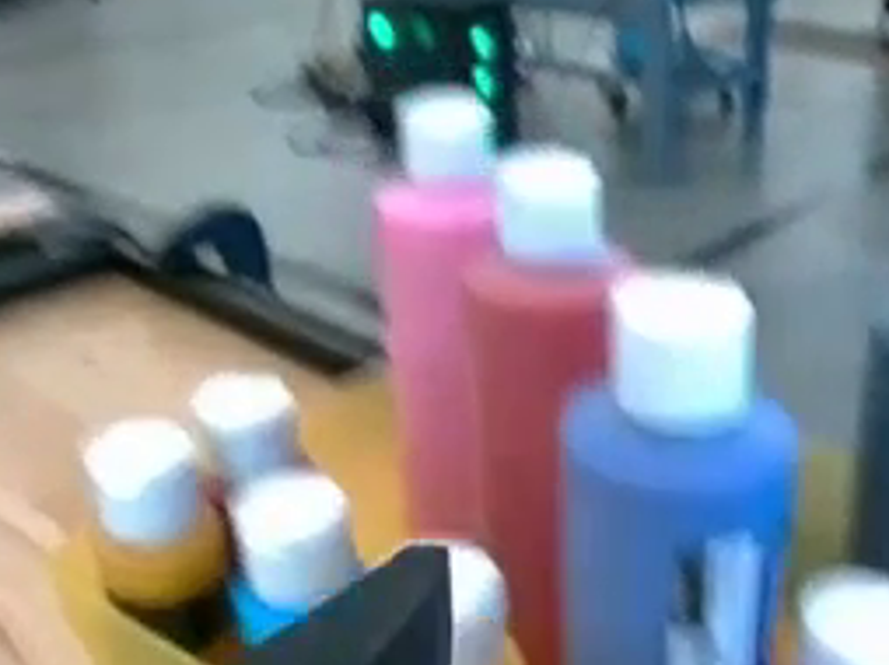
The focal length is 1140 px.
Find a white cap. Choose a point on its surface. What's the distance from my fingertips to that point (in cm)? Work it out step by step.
Where the fingertips would meet: pixel (693, 598), depth ≈ 10.9 cm
White cap: pixel (677, 309), depth ≈ 22.3 cm
Forward = object depth - fingertip depth = 22.3 - 10.9 = 11.4 cm
Right of the fingertips ≈ 0.8 cm
Down from the fingertips ≈ -3.7 cm
Straight-line distance = √(forward² + right² + down²) = √(11.4² + 0.8² + (-3.7)²) = 12.0 cm
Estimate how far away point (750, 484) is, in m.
0.221
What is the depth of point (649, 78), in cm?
344.9
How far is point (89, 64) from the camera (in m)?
4.650
